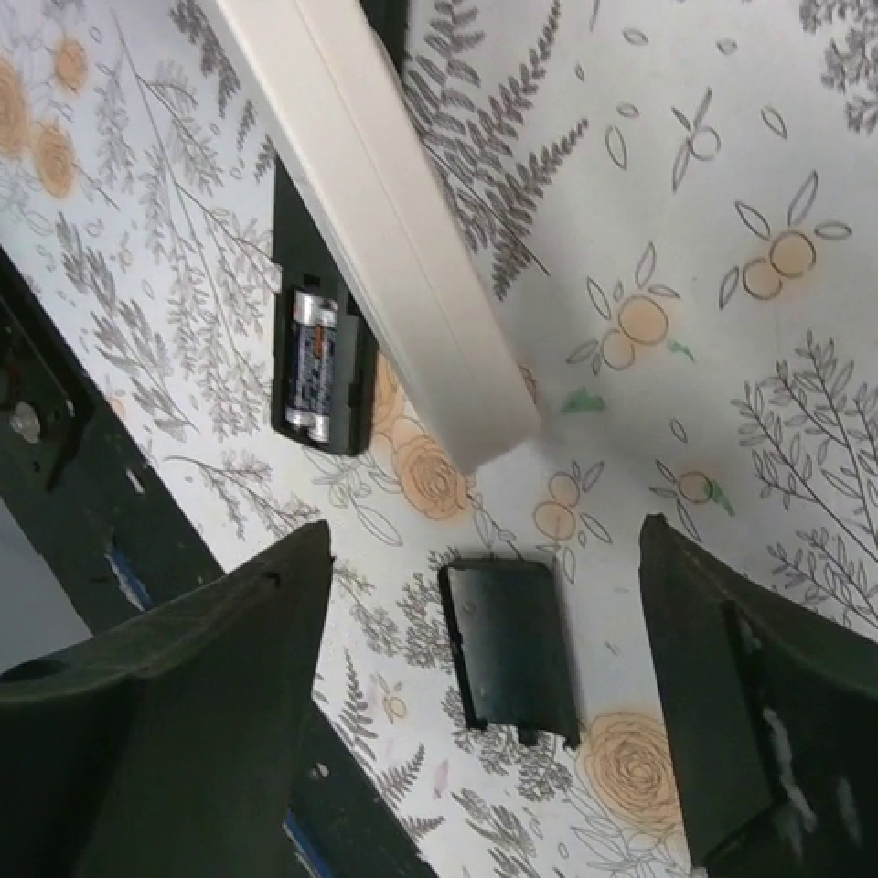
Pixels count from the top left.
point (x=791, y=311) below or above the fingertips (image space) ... above
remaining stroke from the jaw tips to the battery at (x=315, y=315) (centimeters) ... 8.7
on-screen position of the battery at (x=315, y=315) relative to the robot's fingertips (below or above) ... above
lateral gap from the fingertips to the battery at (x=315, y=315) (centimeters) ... left: 5.2
